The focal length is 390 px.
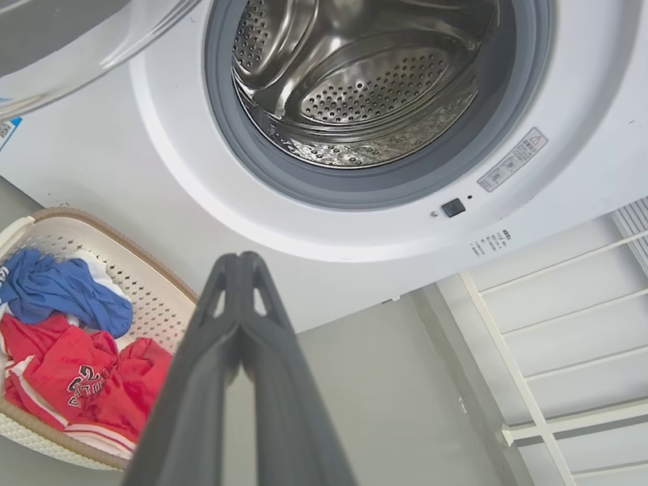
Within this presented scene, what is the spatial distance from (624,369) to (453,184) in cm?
157.3

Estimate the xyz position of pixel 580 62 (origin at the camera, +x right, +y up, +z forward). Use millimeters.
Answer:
(246, 175, 411)

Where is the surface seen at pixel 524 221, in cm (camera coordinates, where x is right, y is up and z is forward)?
(24.2, 2.6, 52.2)

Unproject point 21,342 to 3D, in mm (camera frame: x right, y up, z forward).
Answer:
(-340, -115, 392)

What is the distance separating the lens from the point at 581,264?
180.5 centimetres

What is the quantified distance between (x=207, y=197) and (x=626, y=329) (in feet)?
5.827

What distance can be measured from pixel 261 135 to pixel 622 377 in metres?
1.773

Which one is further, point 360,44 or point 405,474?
point 405,474

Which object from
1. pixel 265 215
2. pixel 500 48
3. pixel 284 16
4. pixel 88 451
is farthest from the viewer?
pixel 284 16

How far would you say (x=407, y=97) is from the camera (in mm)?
789

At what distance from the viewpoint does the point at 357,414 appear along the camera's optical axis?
1064 millimetres

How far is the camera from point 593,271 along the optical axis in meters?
1.779

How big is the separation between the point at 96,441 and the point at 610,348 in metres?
1.859

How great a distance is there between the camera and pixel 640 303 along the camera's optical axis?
1.653m

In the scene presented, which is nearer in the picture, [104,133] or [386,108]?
[104,133]

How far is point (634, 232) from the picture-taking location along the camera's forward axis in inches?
68.63

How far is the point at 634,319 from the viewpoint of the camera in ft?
5.418

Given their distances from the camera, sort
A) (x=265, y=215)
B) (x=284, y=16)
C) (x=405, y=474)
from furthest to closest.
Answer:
(x=405, y=474), (x=284, y=16), (x=265, y=215)

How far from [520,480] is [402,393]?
0.831 m

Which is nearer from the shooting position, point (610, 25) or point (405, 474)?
point (610, 25)

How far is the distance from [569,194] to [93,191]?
0.598 meters

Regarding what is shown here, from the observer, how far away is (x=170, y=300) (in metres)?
0.543

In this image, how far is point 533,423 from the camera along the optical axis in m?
1.780
